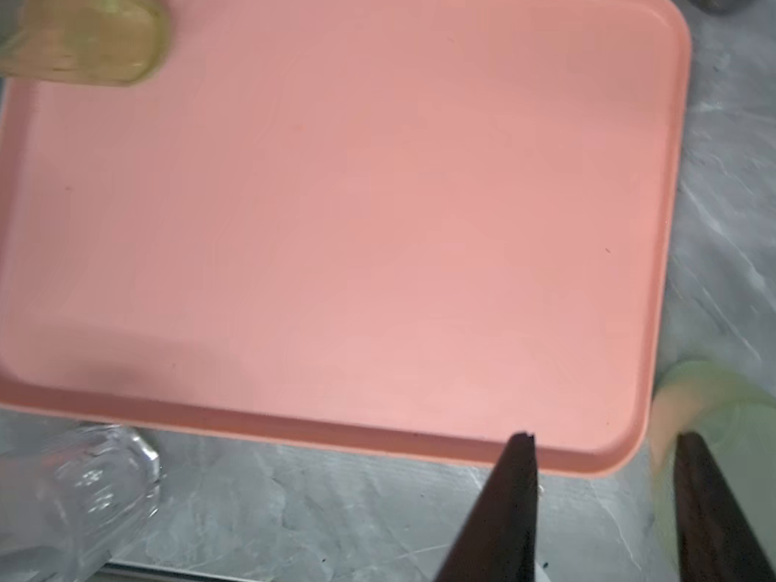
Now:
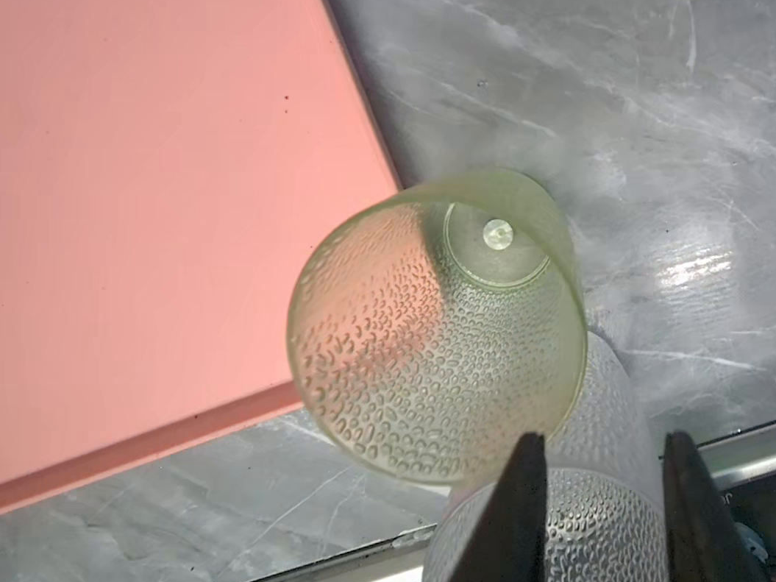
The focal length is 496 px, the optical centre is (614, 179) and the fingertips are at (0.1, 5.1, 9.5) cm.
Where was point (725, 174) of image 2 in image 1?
out of view
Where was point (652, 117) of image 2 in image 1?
out of view
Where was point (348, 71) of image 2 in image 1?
[657, 257]
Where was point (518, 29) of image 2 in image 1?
[766, 281]
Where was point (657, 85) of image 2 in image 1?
out of view
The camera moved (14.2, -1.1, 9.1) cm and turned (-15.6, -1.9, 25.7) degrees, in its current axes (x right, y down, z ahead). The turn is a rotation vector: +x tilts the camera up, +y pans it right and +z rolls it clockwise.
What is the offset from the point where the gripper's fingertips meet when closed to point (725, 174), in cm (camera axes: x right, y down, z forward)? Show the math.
In image 1: out of view, so can't triangulate
Depth ~ 22.6 cm
Right of the camera = (x - centre x) * depth / focal length = (725 - 614) * 22.6 / 496 = 5.1 cm
Down from the camera = (y - centre y) * depth / focal length = (174 - 179) * 22.6 / 496 = -0.2 cm
From the fingertips = (right, down, depth) - fingertips = (5.1, -0.2, 22.6) - (0.1, 5.1, 9.5) = (5.0, -5.3, 13.1) cm
Would the fingertips close on that exact spot? no
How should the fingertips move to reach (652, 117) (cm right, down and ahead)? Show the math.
In image 1: out of view, so can't triangulate
Depth ~ 22.0 cm
Right of the camera ~ 1.7 cm
Down from the camera ~ -2.6 cm
From the fingertips = (right, down, depth) - fingertips = (1.7, -2.6, 22.0) - (0.1, 5.1, 9.5) = (1.6, -7.7, 12.5) cm
Would the fingertips close on that exact spot? no
